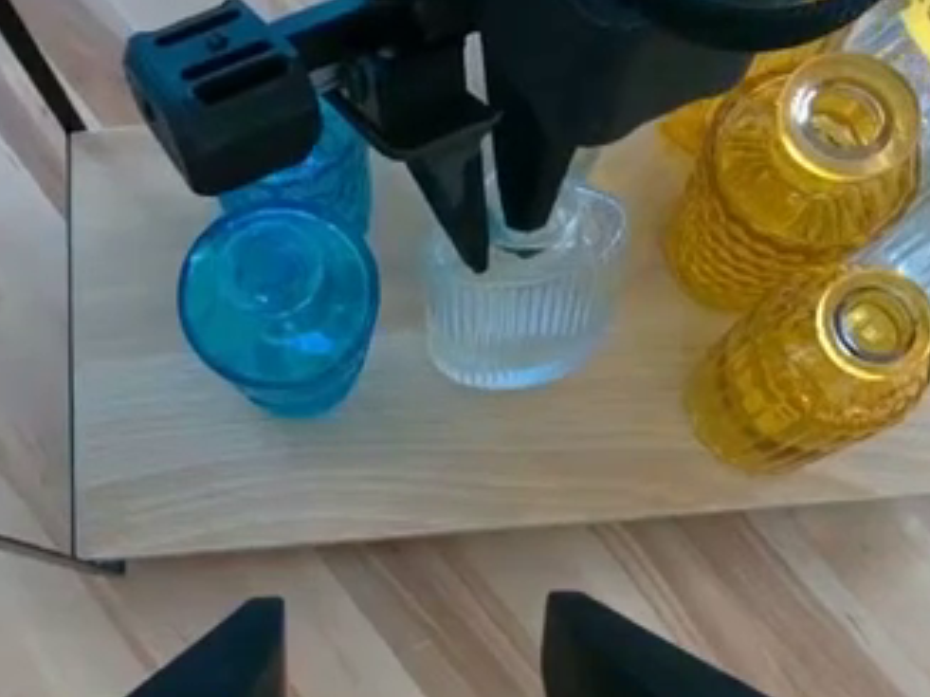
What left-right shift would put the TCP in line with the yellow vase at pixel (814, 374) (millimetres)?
right: 143 millimetres
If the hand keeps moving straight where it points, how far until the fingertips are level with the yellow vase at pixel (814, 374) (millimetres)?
around 192 millimetres
